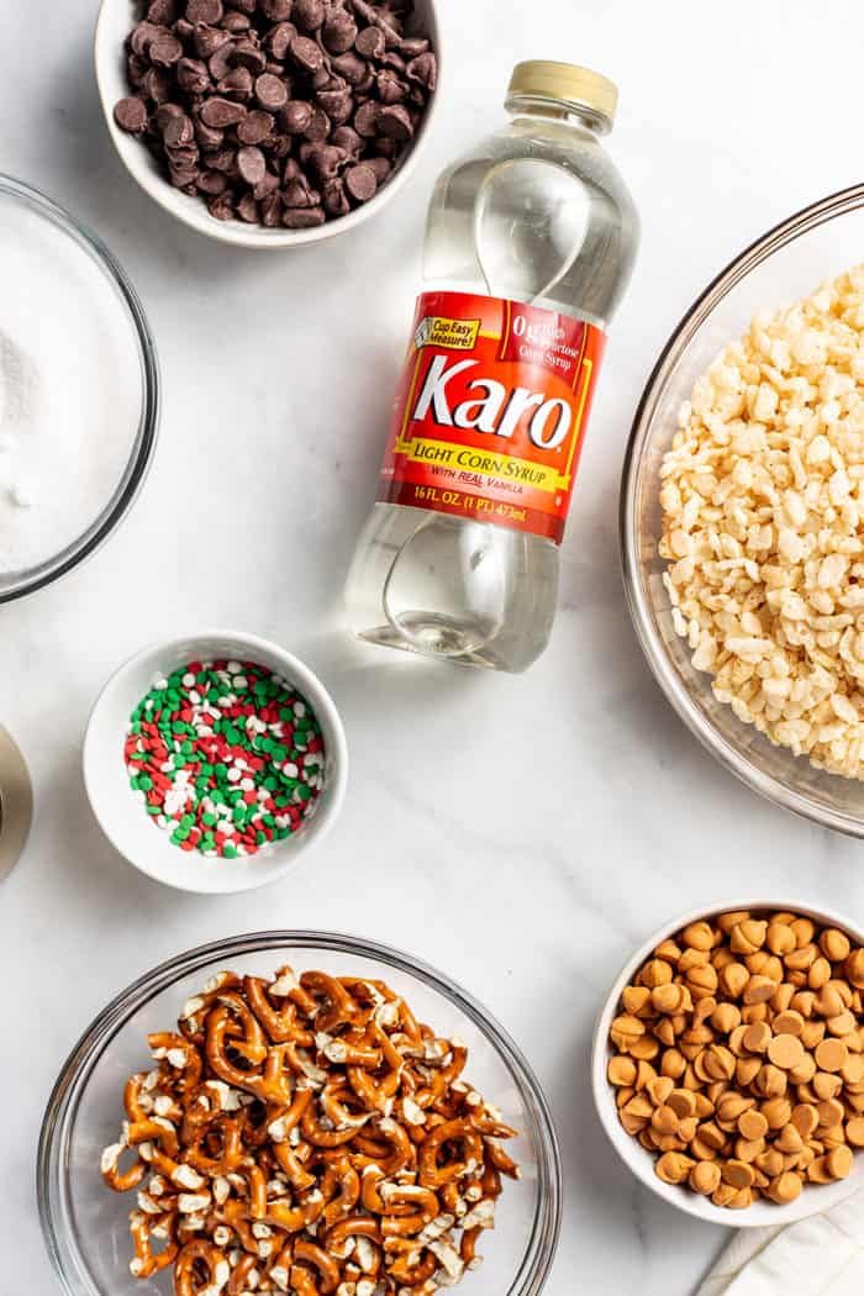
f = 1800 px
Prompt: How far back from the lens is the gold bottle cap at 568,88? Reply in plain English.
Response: The gold bottle cap at 568,88 sits 567 mm from the camera.

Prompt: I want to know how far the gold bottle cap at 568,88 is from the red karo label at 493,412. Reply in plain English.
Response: The gold bottle cap at 568,88 and the red karo label at 493,412 sit about 104 mm from each other.

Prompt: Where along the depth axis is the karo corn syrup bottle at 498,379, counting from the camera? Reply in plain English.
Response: The camera sees the karo corn syrup bottle at 498,379 at a depth of 575 mm.

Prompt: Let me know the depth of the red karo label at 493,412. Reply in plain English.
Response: Seen from the camera, the red karo label at 493,412 lies at a depth of 576 mm.

